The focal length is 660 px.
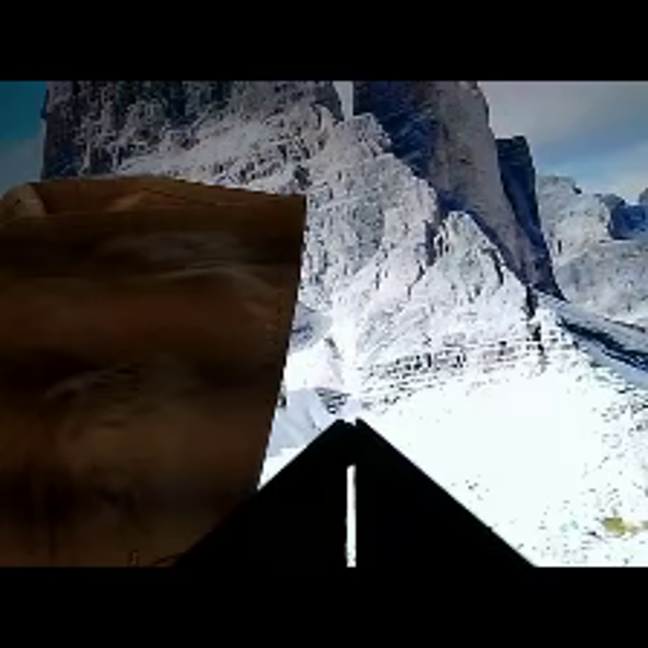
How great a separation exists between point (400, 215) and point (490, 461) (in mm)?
192

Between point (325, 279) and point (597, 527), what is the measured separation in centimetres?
24.6

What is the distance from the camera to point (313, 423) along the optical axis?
1.523 ft

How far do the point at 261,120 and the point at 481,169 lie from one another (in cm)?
17.8

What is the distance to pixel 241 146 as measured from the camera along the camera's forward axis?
0.534m

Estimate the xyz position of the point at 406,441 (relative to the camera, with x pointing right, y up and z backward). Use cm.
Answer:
(8.4, -5.5, -44.9)

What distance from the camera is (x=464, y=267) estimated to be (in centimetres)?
47.9

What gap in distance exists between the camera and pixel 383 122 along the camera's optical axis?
0.521 metres

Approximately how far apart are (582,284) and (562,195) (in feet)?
0.236

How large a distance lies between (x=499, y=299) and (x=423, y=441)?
0.115 metres

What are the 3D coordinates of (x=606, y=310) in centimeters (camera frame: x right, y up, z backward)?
(22.2, 3.3, -45.6)

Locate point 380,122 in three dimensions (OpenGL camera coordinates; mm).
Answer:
(77, 186, -521)

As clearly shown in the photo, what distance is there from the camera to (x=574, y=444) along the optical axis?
43.3 cm

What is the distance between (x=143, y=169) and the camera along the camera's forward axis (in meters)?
0.540

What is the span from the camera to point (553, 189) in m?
0.488

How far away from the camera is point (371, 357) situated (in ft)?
1.541

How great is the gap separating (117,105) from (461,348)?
349 mm

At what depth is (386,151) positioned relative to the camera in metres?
0.514
